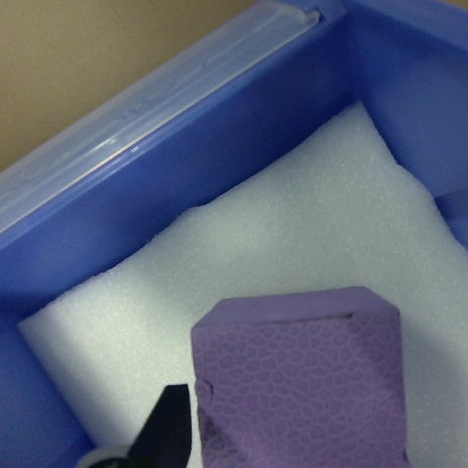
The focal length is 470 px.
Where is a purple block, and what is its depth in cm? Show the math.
Location: (301, 378)
Edge pixels: (195, 391), (402, 376)
Span in pixels = sqrt((402 - 195)^2 + (391 - 376)^2) = 208 px
Real span ≈ 6.3 cm
Distance = focal length * real span / span in pixels = 470 * 6.3 / 208 = 14.2 cm
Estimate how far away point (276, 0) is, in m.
0.172
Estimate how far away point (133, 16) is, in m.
0.226
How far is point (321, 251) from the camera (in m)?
0.193
